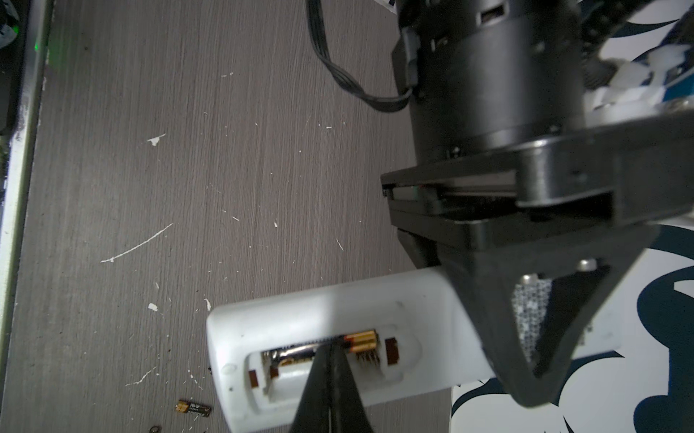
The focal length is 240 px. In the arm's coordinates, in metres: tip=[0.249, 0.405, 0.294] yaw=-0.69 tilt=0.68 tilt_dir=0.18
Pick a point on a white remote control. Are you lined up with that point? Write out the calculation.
White remote control: at (300, 314)
Spot straight below the gripper: (236, 264)
Gap right in the image ≈ -0.009 m (as if seen from straight overhead; perspective puts the point's pixel right of the landing spot)
Gap up in the image ≈ 0.015 m (as if seen from straight overhead; perspective puts the point's pixel below the landing spot)
Image right, in the arm's axes = (cos(yaw), sin(yaw)) = (cos(-0.69), sin(-0.69)) = (0.771, -0.637)
Image up, in the arm's axes = (-sin(yaw), cos(yaw)) = (0.637, 0.771)
Move = gap right × image right + gap up × image up = -0.009 × (0.771, -0.637) + 0.015 × (0.637, 0.771) = (0.003, 0.017) m
Goal = tip + move = (0.249, 0.405) + (0.003, 0.017) = (0.252, 0.422) m
Distance to move = √(0.003² + 0.017²) = 0.017 m
Lined up (within 0.02 m)? 0.017 < 0.02, so yes
